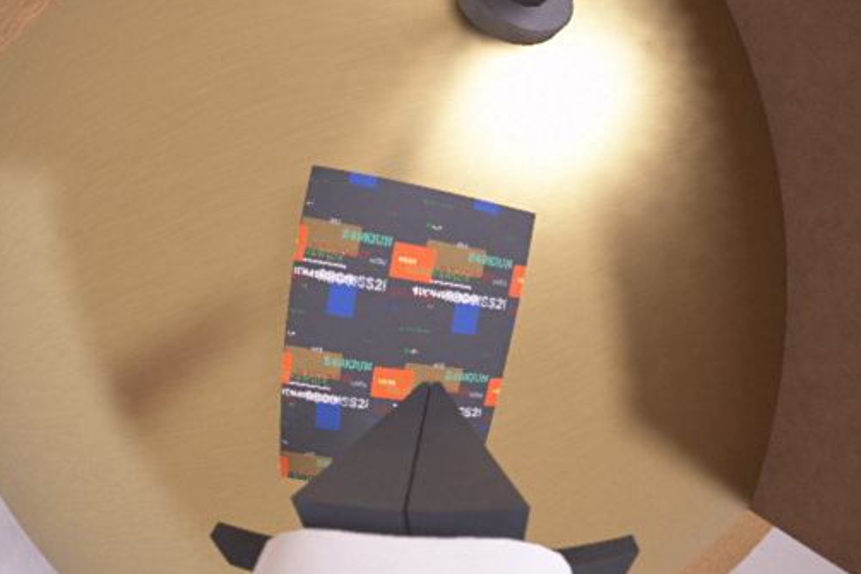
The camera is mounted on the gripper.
Which sits nearest the claw tips: point <661, 415> or the book?
A: the book
B: point <661, 415>
A: the book
Tell me how to nudge the arm so it's aiming right at point <533, 65>.
A: 7 centimeters left, then 17 centimeters down
B: 7 centimeters left, then 17 centimeters up
C: 7 centimeters right, then 17 centimeters up
D: 7 centimeters right, then 17 centimeters down
C: 7 centimeters right, then 17 centimeters up
which way to nudge the arm for point <148, 497>, left or right
A: left
B: right
A: left
What is the vertical displacement of point <148, 497> from the gripper axis in the gripper's own frame?
A: 15 centimeters down
B: 15 centimeters up
A: 15 centimeters down
How far is point <533, 65> beyond where the jaws currently end, along the gripper axis?
A: 29 centimeters
B: 3 centimeters
C: 14 centimeters
D: 7 centimeters
C: 14 centimeters
Could you estimate how far point <148, 497> is from the camera?
A: 2 centimeters
B: 18 centimeters
C: 4 centimeters
D: 9 centimeters
B: 18 centimeters
